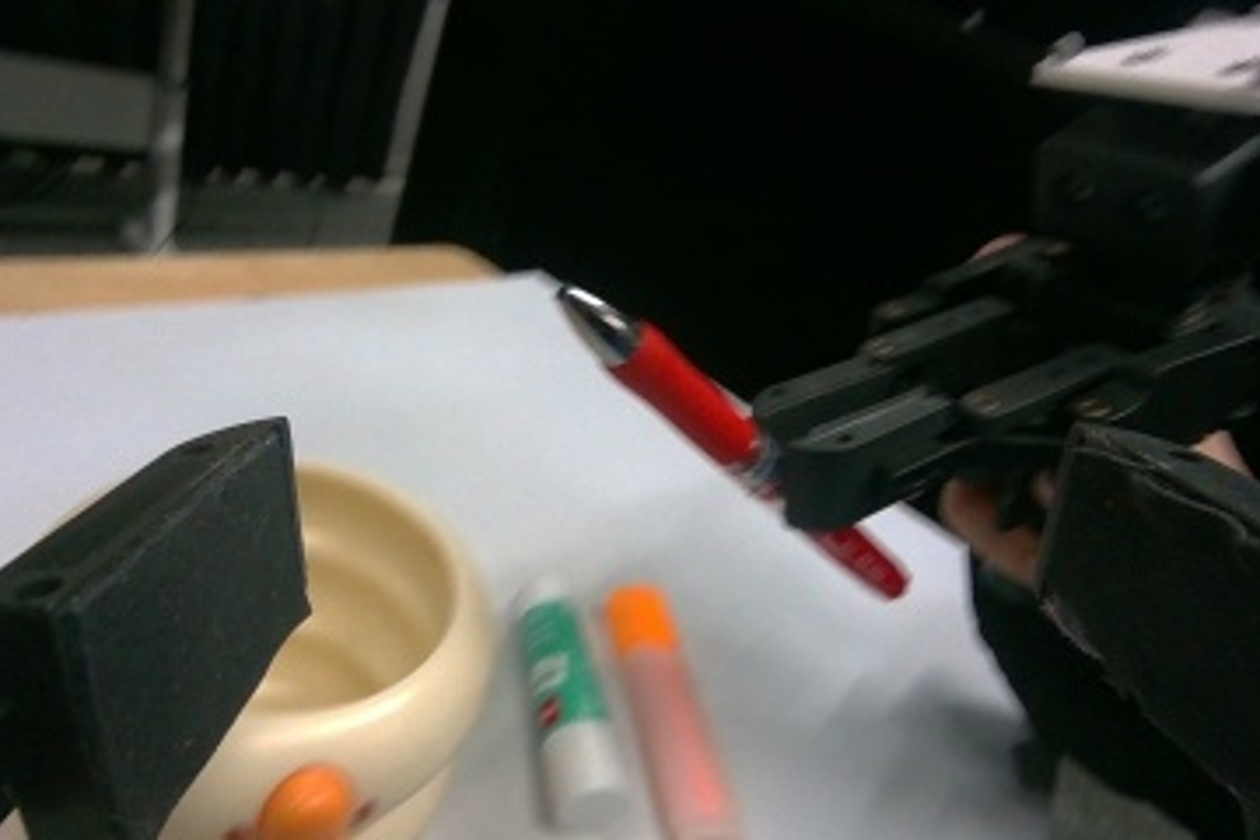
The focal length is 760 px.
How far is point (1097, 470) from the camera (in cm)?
7.8
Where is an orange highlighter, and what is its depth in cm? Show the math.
Pixel: (677, 743)
Endpoints: (638, 727), (701, 706)
Size in the image = √((701 − 638)² + (727 − 706)²) = 66 px
Real size ≈ 2.6 cm
Depth = focal length × real size ÷ size in the image = 760 × 2.6 ÷ 66 = 29.9 cm
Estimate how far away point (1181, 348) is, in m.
0.175
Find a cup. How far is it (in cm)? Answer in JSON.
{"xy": [358, 715], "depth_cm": 14.6}
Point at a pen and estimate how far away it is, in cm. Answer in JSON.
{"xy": [628, 341], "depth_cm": 13.2}
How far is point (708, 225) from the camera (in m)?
1.268
